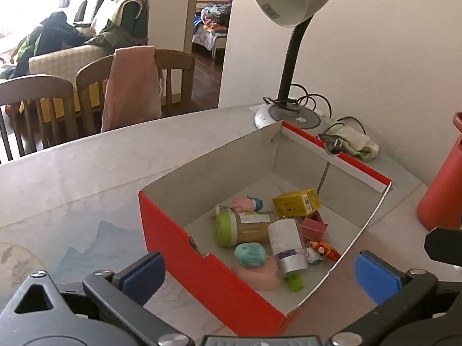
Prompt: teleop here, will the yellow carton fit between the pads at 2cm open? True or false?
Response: false

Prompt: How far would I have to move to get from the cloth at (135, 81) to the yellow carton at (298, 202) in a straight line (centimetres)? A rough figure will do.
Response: Measured in 3D, the distance from the cloth at (135, 81) to the yellow carton at (298, 202) is 82cm.

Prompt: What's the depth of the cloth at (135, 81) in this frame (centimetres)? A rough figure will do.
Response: The camera sees the cloth at (135, 81) at a depth of 93cm.

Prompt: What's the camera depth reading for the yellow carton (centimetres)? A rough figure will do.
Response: The camera sees the yellow carton at a depth of 42cm.

